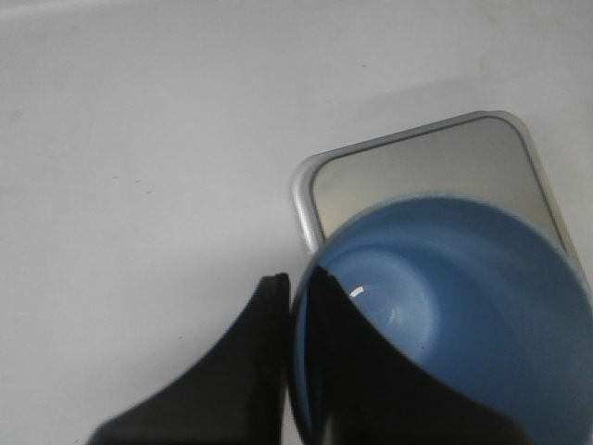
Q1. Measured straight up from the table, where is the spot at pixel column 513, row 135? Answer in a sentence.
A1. Relative to the table, the height of the spot at pixel column 513, row 135 is 3.7 cm.

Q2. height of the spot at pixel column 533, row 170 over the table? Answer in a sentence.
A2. Relative to the table, the height of the spot at pixel column 533, row 170 is 3.7 cm.

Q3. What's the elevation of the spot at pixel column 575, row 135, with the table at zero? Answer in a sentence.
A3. Relative to the table, the height of the spot at pixel column 575, row 135 is 0.0 cm.

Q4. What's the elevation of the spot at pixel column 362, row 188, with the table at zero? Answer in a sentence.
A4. Relative to the table, the height of the spot at pixel column 362, row 188 is 3.8 cm.

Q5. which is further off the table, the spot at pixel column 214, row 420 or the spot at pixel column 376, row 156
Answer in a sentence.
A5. Of the spot at pixel column 214, row 420 and the spot at pixel column 376, row 156, the spot at pixel column 214, row 420 is higher.

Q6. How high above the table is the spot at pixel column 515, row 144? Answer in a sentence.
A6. Relative to the table, the height of the spot at pixel column 515, row 144 is 3.7 cm.

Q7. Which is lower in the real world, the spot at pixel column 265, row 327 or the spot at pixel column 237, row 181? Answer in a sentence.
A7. Of the spot at pixel column 265, row 327 and the spot at pixel column 237, row 181, the spot at pixel column 237, row 181 is lower.

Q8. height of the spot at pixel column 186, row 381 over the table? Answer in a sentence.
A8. Measured up from the table, the spot at pixel column 186, row 381 is at 19.6 cm.

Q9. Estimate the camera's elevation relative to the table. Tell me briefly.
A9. The camera is 27.3 cm above the table.

